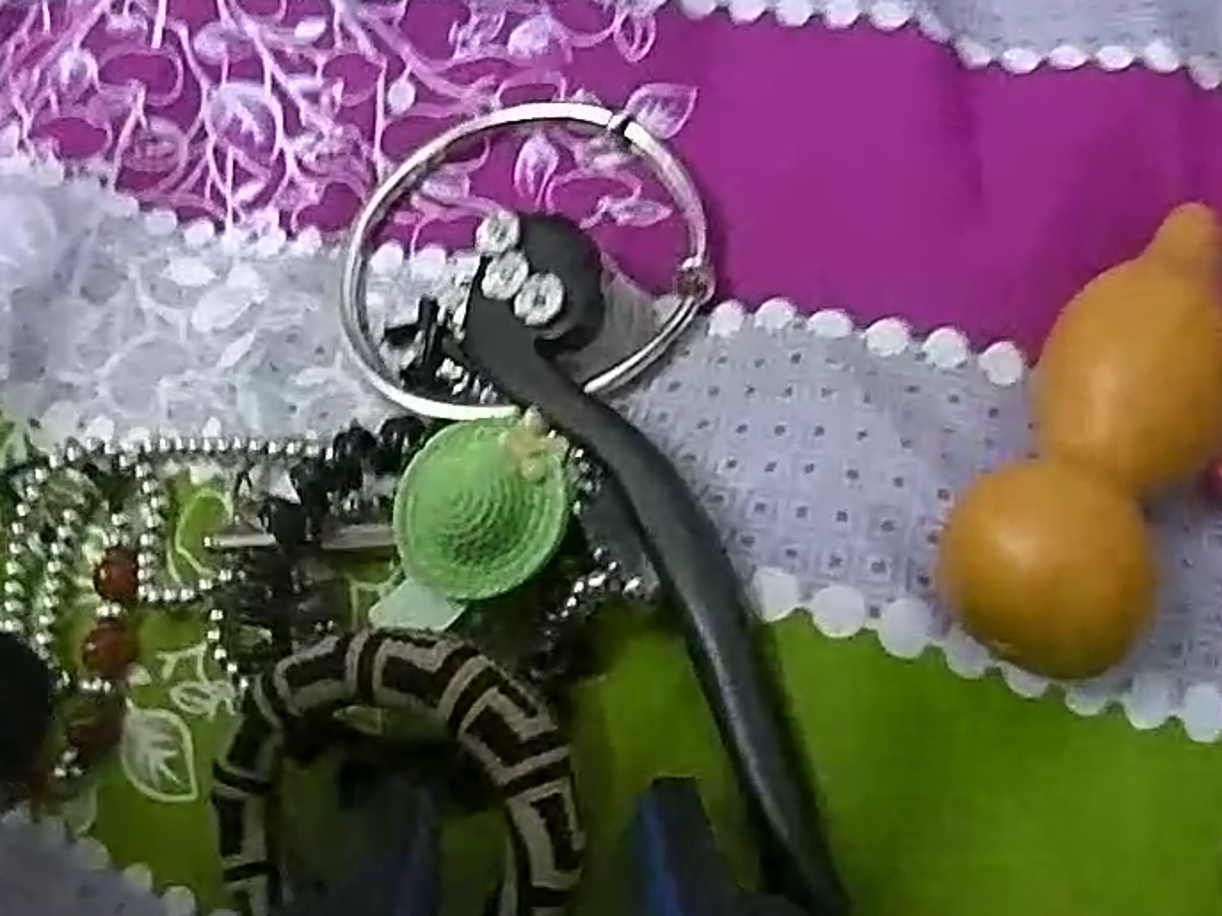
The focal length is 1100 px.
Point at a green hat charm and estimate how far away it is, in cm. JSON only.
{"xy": [481, 511], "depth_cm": 14.2}
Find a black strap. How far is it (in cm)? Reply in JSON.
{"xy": [703, 591], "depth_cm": 13.6}
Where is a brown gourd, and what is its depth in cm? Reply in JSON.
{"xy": [1112, 458], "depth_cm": 12.0}
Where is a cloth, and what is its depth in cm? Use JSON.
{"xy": [1068, 93], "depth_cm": 16.0}
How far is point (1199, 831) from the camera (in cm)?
11.8
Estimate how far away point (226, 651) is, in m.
0.161
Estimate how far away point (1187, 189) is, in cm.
14.8
